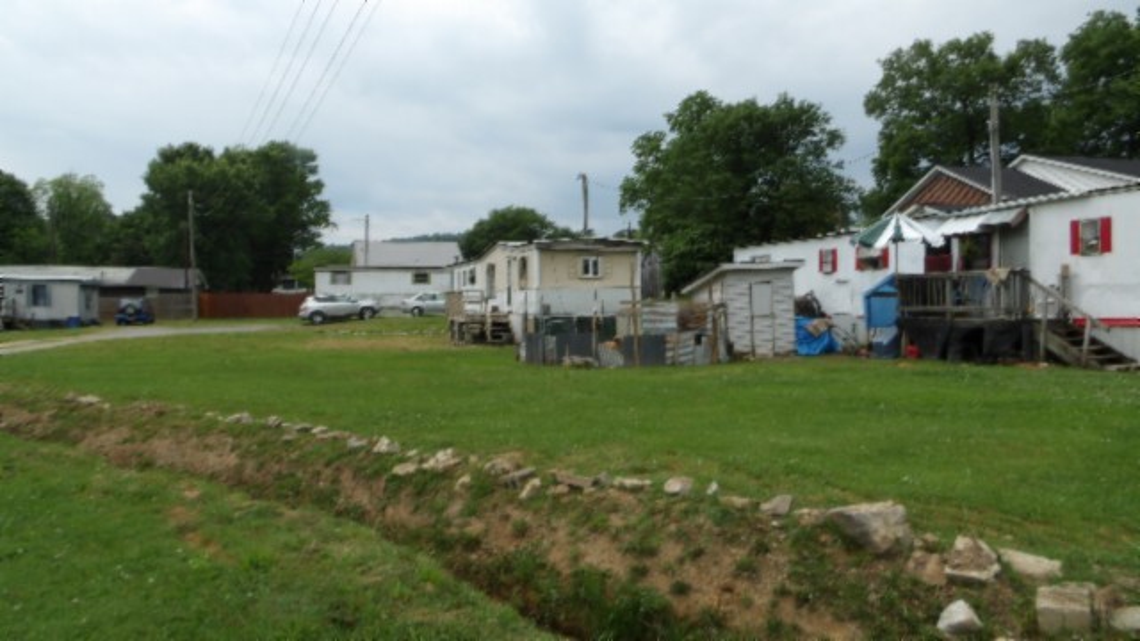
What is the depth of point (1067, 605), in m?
5.020
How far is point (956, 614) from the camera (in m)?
5.191
